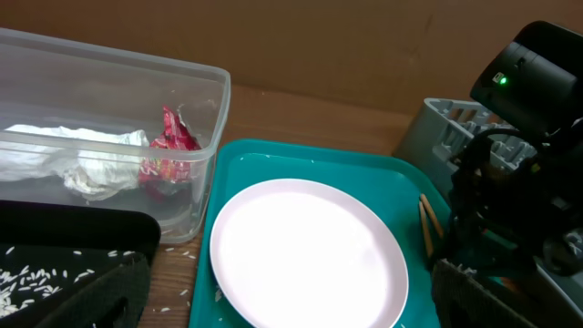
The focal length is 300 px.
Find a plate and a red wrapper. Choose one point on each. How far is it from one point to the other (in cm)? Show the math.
Plate: pixel (308, 260), depth ≈ 28.4 cm
Red wrapper: pixel (165, 173), depth ≈ 22.9 cm
Gap in the image plane ≈ 14.2 cm
Depth gap = 28.4 - 22.9 = 5.5 cm
Straight-line distance = √(gap in the image plane² + depth gap²) = √(14.2² + 5.5²) = 15.2 cm
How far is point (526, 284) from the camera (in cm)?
32.5
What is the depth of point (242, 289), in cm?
24.5
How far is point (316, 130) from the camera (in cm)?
51.2
